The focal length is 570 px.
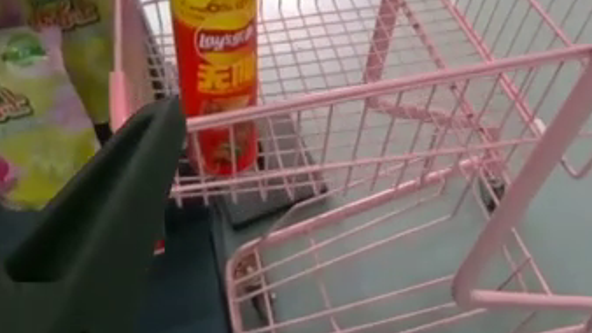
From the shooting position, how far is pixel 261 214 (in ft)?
3.93

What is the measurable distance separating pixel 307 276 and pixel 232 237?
177 millimetres

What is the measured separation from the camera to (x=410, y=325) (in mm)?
1038

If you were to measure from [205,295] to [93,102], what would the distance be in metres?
0.42

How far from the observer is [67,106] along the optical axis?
2.037 ft

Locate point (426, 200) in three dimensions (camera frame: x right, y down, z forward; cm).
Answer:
(26.1, 6.9, 117.6)

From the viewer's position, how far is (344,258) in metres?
1.11

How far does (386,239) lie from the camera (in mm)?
1141

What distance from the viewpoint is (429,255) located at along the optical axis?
1.11 metres

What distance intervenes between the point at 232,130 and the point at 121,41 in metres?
0.13

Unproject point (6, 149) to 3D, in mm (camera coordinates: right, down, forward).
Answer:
(-301, -19, 641)

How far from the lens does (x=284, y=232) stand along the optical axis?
1109 millimetres

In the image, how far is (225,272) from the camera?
3.537 feet

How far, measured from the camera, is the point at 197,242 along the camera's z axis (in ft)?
3.57

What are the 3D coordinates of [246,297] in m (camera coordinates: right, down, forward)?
(-0.085, 0.217, 1.009)
